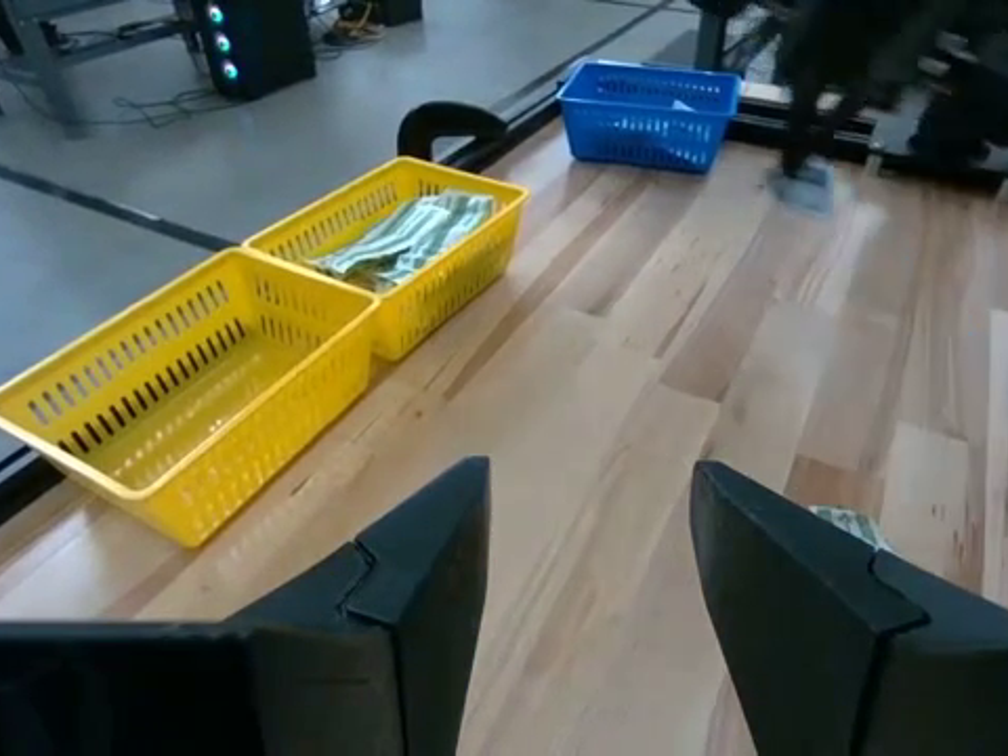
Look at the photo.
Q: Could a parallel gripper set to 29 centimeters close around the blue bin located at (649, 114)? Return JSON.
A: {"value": true}
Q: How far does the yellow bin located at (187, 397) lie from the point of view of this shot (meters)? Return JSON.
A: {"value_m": 0.378}
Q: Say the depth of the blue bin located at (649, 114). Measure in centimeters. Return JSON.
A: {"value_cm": 58.3}
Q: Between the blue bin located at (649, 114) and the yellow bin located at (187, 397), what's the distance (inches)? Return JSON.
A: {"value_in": 16.9}
